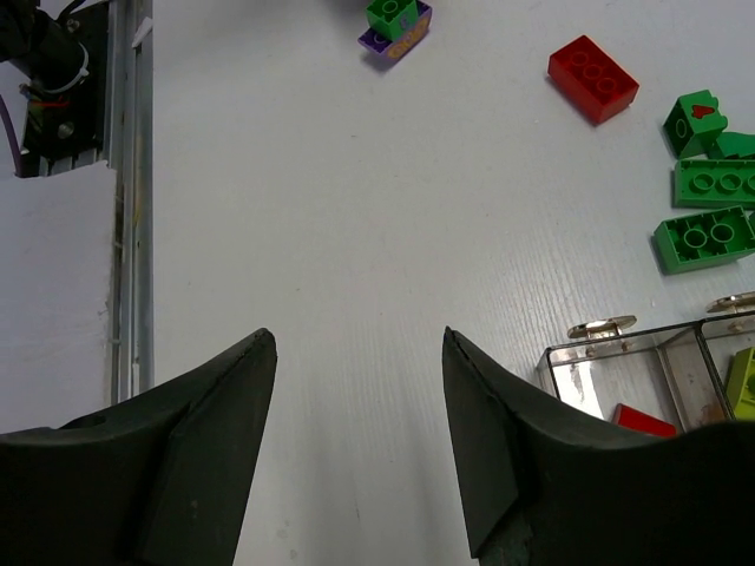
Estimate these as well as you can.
Operator: If this photo were flipped vertically, which side of the purple lego @ 386,50 would the small square green plastic brick @ 696,123 appear on, right or left?
Robot: Right
Operator: Which horizontal direction in the camera image points from the small square green plastic brick @ 696,123 toward the purple lego @ 386,50: right or left?
Robot: Left
